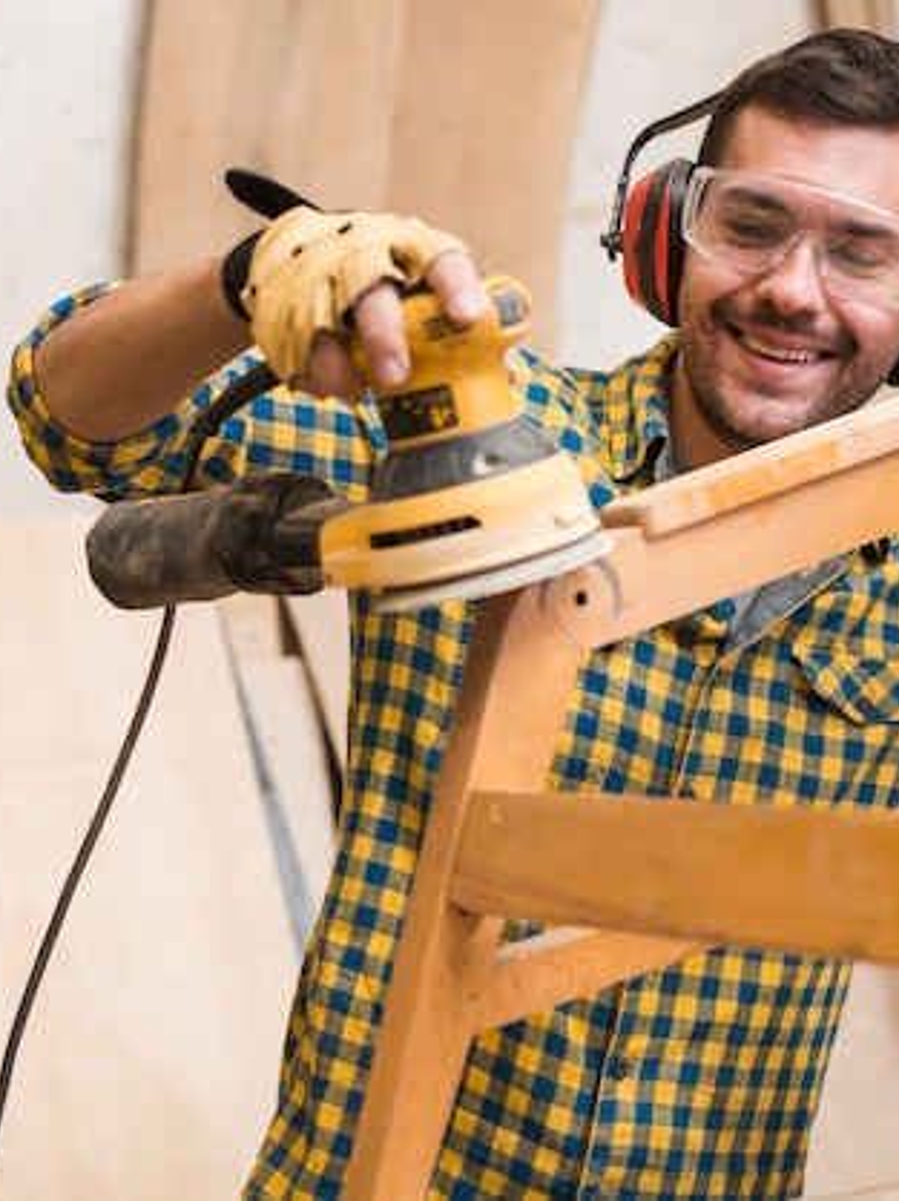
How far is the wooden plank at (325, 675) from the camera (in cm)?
324.2
